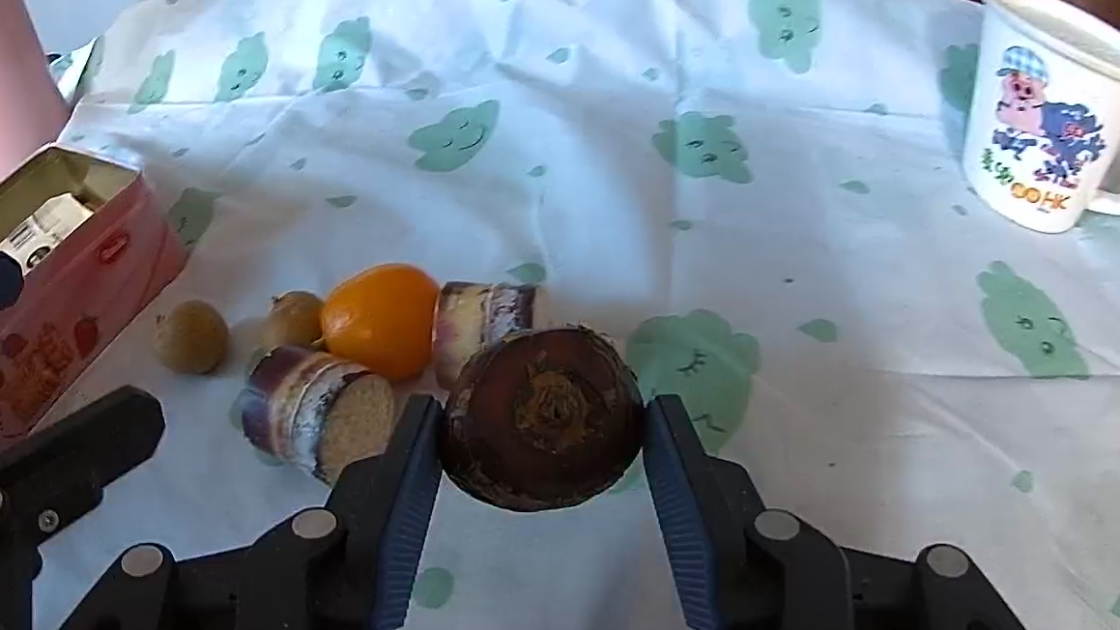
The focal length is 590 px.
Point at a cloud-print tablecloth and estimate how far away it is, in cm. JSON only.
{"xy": [823, 366], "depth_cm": 16.7}
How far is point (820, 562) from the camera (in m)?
0.063
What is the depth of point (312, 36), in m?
0.379
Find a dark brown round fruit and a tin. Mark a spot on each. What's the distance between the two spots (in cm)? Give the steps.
Dark brown round fruit: pixel (543, 429), depth ≈ 10.8 cm
Tin: pixel (31, 318), depth ≈ 16.4 cm
Offset across the image ≈ 19.5 cm
Depth offset = 16.4 − 10.8 = 5.6 cm
Straight-line distance = √(offset across the image² + depth offset²) = √(19.5² + 5.6²) = 20.3 cm
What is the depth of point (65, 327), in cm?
17.9
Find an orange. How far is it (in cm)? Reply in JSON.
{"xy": [379, 318], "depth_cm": 16.4}
